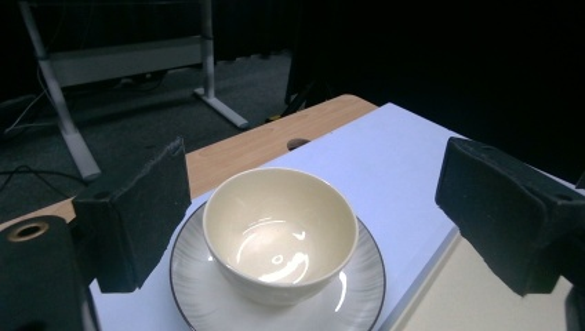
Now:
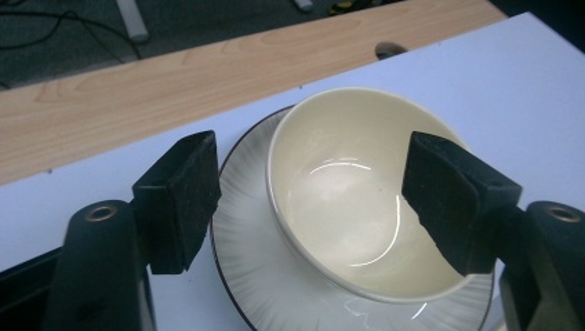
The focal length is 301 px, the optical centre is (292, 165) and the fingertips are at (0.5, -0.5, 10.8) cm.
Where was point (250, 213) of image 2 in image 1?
[201, 273]
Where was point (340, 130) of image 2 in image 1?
[257, 198]
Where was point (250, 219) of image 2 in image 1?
[202, 278]
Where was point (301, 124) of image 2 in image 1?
[228, 196]
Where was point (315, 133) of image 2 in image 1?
[240, 203]
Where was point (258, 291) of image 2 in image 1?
[214, 326]
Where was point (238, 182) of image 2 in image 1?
[188, 251]
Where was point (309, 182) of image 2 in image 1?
[244, 241]
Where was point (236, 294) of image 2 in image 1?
[195, 326]
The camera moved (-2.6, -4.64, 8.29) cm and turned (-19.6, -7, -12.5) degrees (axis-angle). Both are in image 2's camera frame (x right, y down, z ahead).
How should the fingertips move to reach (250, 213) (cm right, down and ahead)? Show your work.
Same point in image 1: (201, 273)
Lens distortion: small
Without the rotation = (201, 273) rotated by (19.6, 7, 12.5) degrees = (235, 149)
Disparity in y = 149 - 213 = -64 px
Pixels from centre = 149 - 165 = -16 px
Depth = (focal length * move down - pixels from centre * move ahead) / disparity = (301 * (-4.64) - (-16) * 8.29) / (-64) = (-1396.64 - (-132.64)) / (-64) = -1264 / (-64) = 19.8 cm
Right of the camera = (x - centre x) * depth / focal length = (250 - 292) * 19.8 / 301 = -2.8 cm
Down from the camera = (y - centre y) * depth / focal length = (213 - 165) * 19.8 / 301 = 3.2 cm
From the fingertips = (right, down, depth) - fingertips = (-2.8, 3.2, 19.8) - (0.5, -0.5, 10.8) = (-3.3, 3.7, 9.0) cm
Between the fingers? no
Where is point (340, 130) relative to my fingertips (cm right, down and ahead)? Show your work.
Same point in image 1: (257, 198)
Lens distortion: small
Without the rotation = (257, 198) rotated by (19.6, 7, 12.5) degrees = (299, 90)
Disparity in x = 299 - 340 = -41 px
Pixels from centre = 299 - 292 = 7 px
Depth = (focal length * move right - pixels from centre * move ahead) / disparity = (301 * (-2.6) - 7 * 8.29) / (-41) = (-782.6 - 58.03) / (-41) = -840.63 / (-41) = 20.5 cm
Right of the camera = (x - centre x) * depth / focal length = (340 - 292) * 20.5 / 301 = 3.3 cm
Down from the camera = (y - centre y) * depth / focal length = (130 - 165) * 20.5 / 301 = -2.4 cm
From the fingertips = (right, down, depth) - fingertips = (3.3, -2.4, 20.5) - (0.5, -0.5, 10.8) = (2.8, -1.9, 9.7) cm
Between the fingers? no
